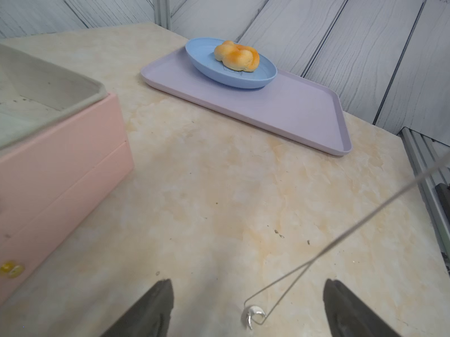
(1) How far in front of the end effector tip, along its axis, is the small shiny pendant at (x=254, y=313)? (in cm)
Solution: roughly 2.2 cm
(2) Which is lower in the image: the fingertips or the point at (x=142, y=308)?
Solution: the point at (x=142, y=308)
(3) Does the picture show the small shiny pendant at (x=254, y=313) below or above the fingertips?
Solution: below
